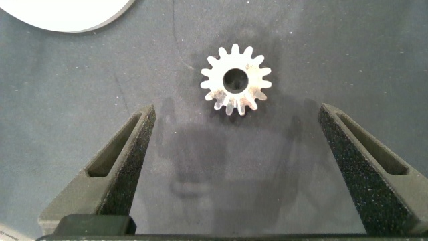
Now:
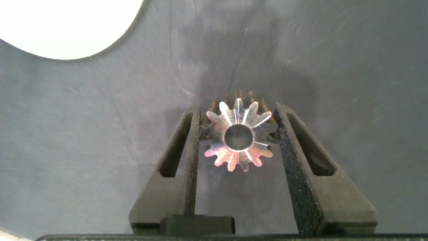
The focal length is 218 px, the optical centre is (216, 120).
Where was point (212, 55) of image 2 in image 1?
[214, 27]
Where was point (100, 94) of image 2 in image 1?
[104, 72]
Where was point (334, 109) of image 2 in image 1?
[340, 81]
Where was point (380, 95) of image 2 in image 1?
[387, 64]
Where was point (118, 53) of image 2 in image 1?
[122, 29]
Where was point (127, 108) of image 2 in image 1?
[130, 86]
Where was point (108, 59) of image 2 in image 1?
[112, 35]
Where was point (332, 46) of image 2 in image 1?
[334, 14]
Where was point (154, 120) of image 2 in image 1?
[156, 97]
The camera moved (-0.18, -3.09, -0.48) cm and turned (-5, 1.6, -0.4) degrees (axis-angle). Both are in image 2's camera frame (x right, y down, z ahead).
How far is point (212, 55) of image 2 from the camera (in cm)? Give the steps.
Match in image 1: (214, 27)
Lens distortion: small
With the camera's turn undone = (214, 27) rotated by (5, -1.6, 0.4) degrees = (208, 3)
Disparity in y = 3 - 55 = -52 px
Pixels from centre = 3 - 120 = -117 px
Depth = (focal length × move down - pixels from centre × move ahead) / disparity = (218 × (-3.09) - (-117) × (-0.48)) / (-52) = (-673.62 - 56.16) / (-52) = -729.78 / (-52) = 14.0 cm
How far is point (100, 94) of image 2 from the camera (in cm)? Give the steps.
Match in image 1: (104, 72)
Lens distortion: small
With the camera's turn undone = (104, 72) rotated by (5, -1.6, 0.4) degrees = (94, 50)
Disparity in y = 50 - 94 = -44 px
Pixels from centre = 50 - 120 = -70 px
Depth = (focal length × move down - pixels from centre × move ahead) / disparity = (218 × (-3.09) - (-70) × (-0.48)) / (-44) = (-673.62 - 33.6) / (-44) = -707.22 / (-44) = 16.1 cm
